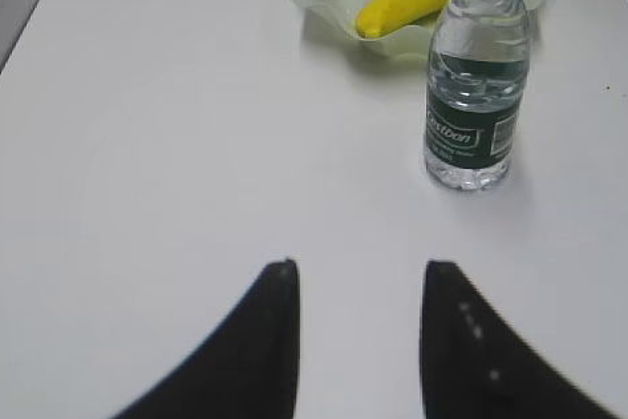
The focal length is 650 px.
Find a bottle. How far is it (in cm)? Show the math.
Position in the image: (481, 40)
Opposite edges: (429, 55), (527, 63)
Apparent size = √((527 − 429)² + (63 − 55)²) = 98 px
Real size ≈ 5.4 cm
Depth = focal length × real size ÷ apparent size = 650 × 5.4 ÷ 98 = 35.8 cm
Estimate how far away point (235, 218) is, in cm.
43.3
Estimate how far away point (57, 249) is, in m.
0.424
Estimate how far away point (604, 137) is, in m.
0.463
